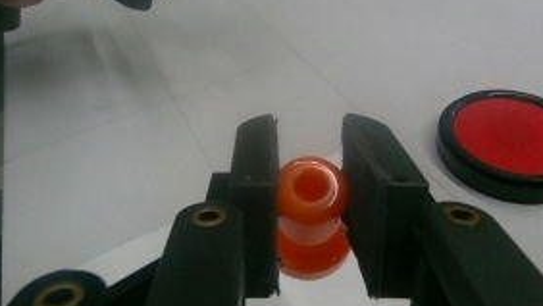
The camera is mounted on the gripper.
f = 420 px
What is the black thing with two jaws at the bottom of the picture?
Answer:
A robot gripper
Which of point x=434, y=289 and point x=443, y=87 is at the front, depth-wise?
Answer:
point x=434, y=289
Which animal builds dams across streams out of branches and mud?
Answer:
The beaver
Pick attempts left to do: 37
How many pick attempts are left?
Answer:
37 attempts
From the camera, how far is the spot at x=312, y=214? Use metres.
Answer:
0.087
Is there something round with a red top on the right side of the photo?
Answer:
Yes, there is a round object with a red top and a black rim on the right.
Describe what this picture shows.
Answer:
A black gripper has its two jaws on either side of a shiny orange object above a pale surface, with a round red and black object off to the right.
